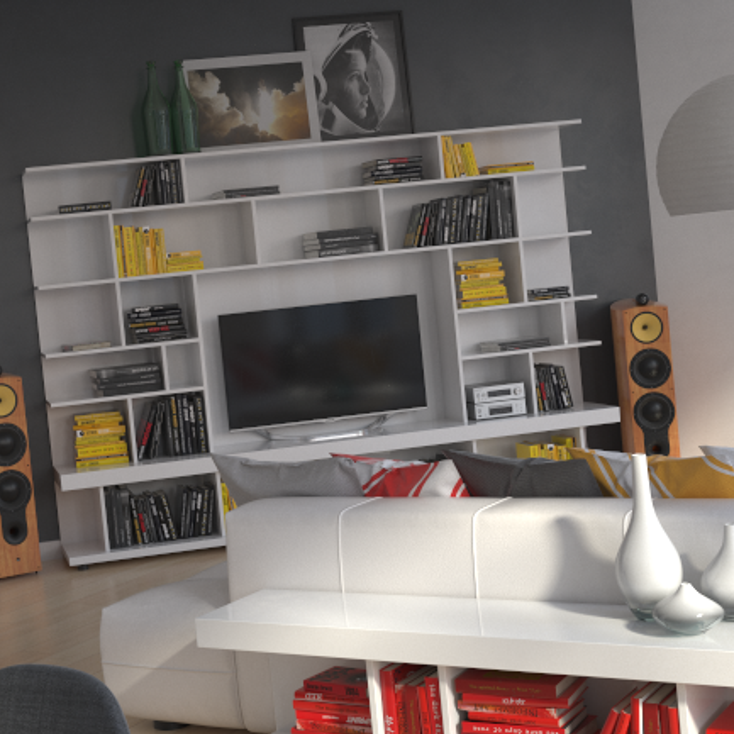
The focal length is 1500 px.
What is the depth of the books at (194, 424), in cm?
793.0
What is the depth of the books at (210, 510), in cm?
787.2
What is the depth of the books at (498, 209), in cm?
820.2
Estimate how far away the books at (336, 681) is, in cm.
409.1
